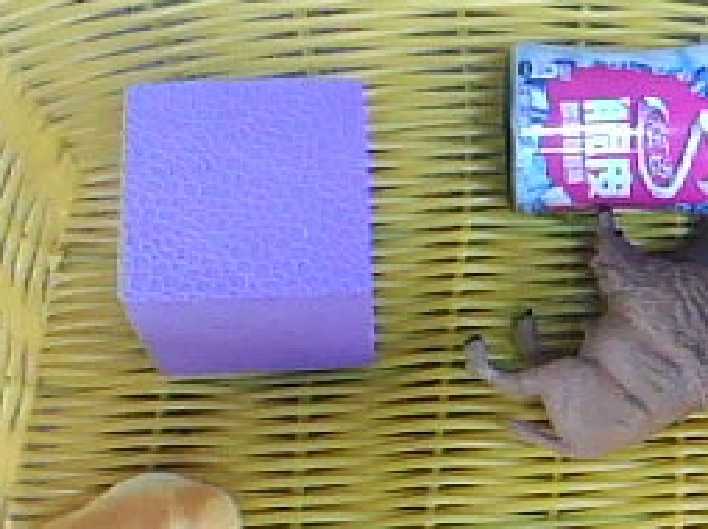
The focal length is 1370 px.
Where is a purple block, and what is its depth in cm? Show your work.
Position in the image: (246, 210)
Endpoints: (240, 82), (249, 369)
Size in pixels = √((249 - 240)² + (369 - 82)²) = 287 px
Real size ≈ 7.6 cm
Depth = focal length · real size / size in pixels = 1370 · 7.6 / 287 = 36.3 cm
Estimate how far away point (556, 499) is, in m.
0.37
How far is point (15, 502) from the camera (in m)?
0.37
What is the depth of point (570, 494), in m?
0.38
